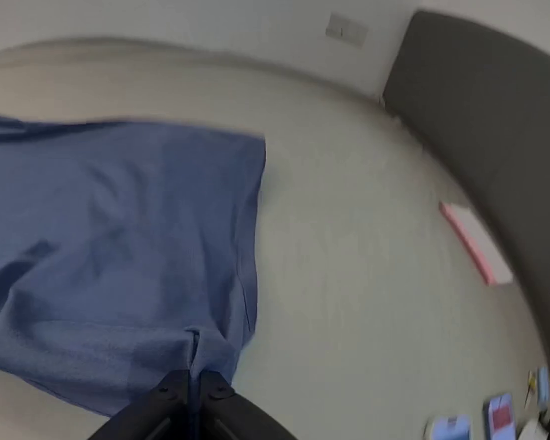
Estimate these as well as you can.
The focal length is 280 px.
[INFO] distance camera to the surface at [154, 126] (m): 0.390
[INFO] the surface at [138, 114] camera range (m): 0.460
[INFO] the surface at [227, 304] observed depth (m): 0.234
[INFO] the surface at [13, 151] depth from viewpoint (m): 0.279
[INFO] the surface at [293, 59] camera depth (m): 1.116
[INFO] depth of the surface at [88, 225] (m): 0.233
